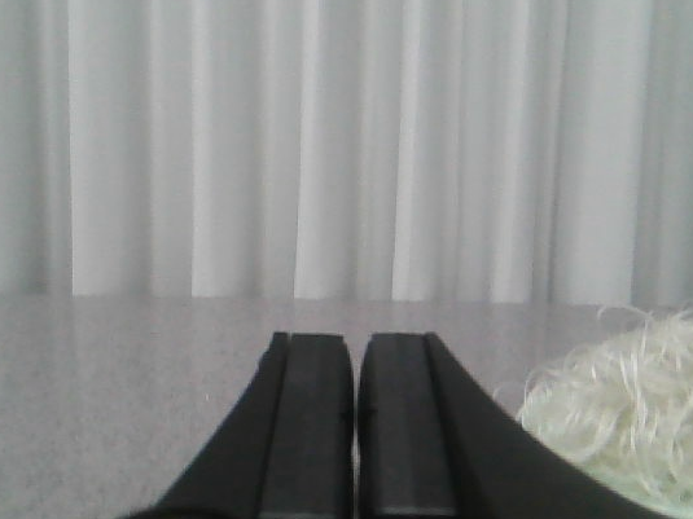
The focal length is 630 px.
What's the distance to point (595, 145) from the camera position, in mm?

791

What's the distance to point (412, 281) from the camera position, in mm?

820

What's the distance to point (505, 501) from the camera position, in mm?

69

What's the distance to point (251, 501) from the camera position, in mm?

72

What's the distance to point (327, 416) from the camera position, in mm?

92

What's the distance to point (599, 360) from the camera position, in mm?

408

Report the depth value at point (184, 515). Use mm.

69

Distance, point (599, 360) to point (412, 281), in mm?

420

